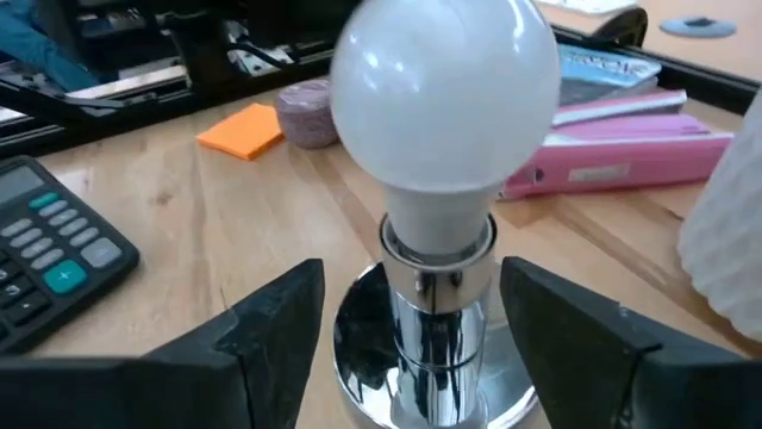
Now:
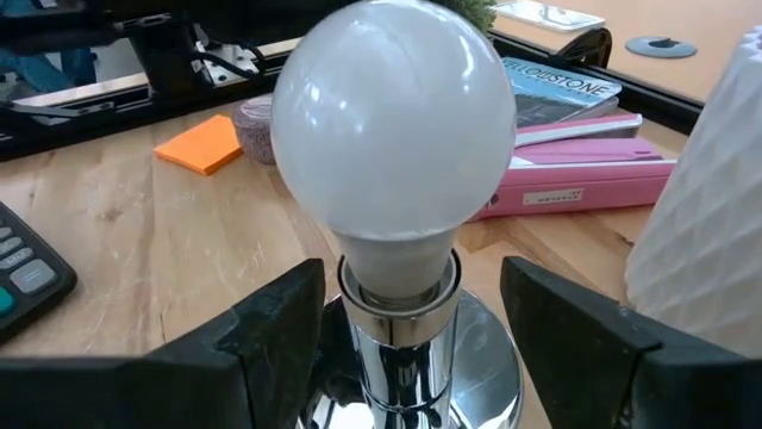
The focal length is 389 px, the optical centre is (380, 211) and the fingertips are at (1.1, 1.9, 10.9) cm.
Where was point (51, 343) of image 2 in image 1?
[123, 314]
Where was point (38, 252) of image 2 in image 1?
[103, 231]
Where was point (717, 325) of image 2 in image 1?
out of view
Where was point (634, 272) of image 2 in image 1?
[688, 244]
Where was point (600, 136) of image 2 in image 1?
[643, 113]
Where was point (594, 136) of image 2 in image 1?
[636, 113]
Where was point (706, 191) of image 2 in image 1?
out of view
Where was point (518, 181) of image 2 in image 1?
[562, 158]
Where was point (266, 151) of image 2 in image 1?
[307, 136]
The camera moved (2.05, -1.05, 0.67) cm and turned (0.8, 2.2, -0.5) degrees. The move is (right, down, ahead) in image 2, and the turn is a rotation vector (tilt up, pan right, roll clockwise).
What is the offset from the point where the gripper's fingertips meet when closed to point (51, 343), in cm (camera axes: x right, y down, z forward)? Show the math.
Same point in image 1: (123, 314)
Lens distortion: small
Corrected for the turn = (123, 314) rotated by (-0.8, -2.2, 0.5) degrees = (99, 320)
Disparity in x = 99 - 51 = 48 px
Pixels from centre = 99 - 380 = -281 px
Depth = (focal length * move right - pixels from centre * move ahead) / disparity = (389 * 2.05 - (-281) * 0.67) / 48 = (797.45 - (-188.27)) / 48 = 985.72 / 48 = 20.5 cm
Right of the camera: about -17.5 cm
Down from the camera: about 7.0 cm
Offset = (right, down, depth) - fingertips = (-17.5, 7.0, 20.5) - (1.1, 1.9, 10.9) = (-18.6, 5.1, 9.6) cm
Would the fingertips close on that exact spot? no
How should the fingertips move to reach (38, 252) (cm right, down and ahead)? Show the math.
Same point in image 1: (103, 231)
Lens distortion: small
Corrected for the turn = (103, 231) rotated by (-0.8, -2.2, 0.5) degrees = (79, 235)
Disparity in x = 79 - 38 = 41 px
Pixels from centre = 79 - 380 = -301 px
Depth = (focal length * move right - pixels from centre * move ahead) / disparity = (389 * 2.05 - (-301) * 0.67) / 41 = (797.45 - (-201.67)) / 41 = 999.12 / 41 = 24.4 cm
Right of the camera: about -21.7 cm
Down from the camera: about 2.6 cm
Offset = (right, down, depth) - fingertips = (-21.7, 2.6, 24.4) - (1.1, 1.9, 10.9) = (-22.8, 0.7, 13.5) cm
Would the fingertips close on that exact spot? no
